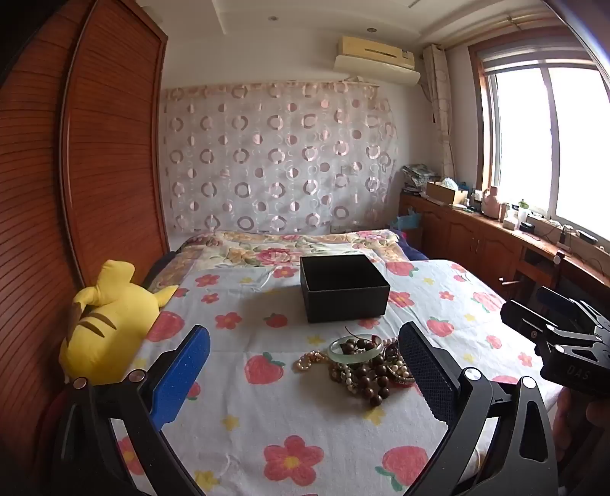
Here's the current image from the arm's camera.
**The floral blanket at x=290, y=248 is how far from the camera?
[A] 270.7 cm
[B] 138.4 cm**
[B] 138.4 cm

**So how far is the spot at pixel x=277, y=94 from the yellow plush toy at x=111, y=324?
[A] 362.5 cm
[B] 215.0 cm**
[B] 215.0 cm

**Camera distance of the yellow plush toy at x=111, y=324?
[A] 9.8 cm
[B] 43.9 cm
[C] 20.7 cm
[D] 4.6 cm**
[B] 43.9 cm

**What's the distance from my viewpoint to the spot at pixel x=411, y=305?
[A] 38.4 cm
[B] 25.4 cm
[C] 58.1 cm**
[A] 38.4 cm

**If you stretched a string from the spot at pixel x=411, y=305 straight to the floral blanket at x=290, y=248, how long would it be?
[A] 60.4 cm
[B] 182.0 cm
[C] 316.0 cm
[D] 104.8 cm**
[D] 104.8 cm

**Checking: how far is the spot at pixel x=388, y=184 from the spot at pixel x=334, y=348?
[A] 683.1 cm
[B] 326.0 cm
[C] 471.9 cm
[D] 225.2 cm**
[D] 225.2 cm

